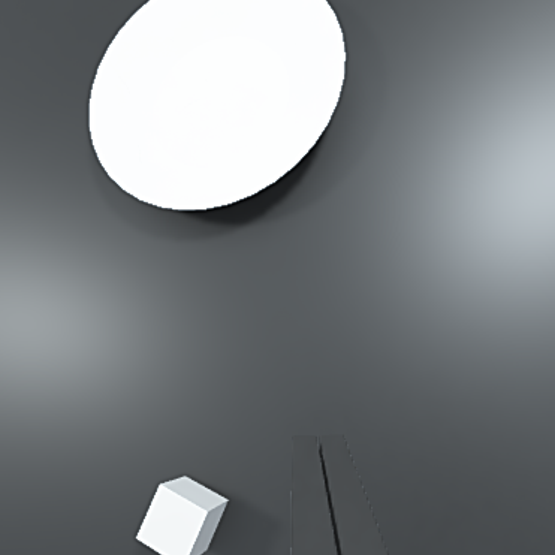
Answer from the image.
The cube at 181,519 — depth? (Unit: inches) Roughly is fine.
9 in or so.
From the camera, how far is the plate at 217,87? (Unit: inches) Roughly is fine.
About 14 in.
What depth would a depth sensor at the camera report for point 0,145? (Unit: inches) Roughly is fine.
Point 0,145 sits about 15 in away.
From the viewpoint of this shot, is point 145,298 under 20 in away?
yes
Under 20 in from the camera, point 2,409?
yes
How far away does point 15,5 sit from the point where this was shot? (Unit: inches) Roughly is fine.
It's about 17 in away.
Distance of point 256,519 from the lens? (Unit: inches) Roughly is fine.
Looks like 10 in.
How far does point 465,385 lie from the point of view of this shot? (Unit: inches) Roughly is fine.
I'd say 10 in.
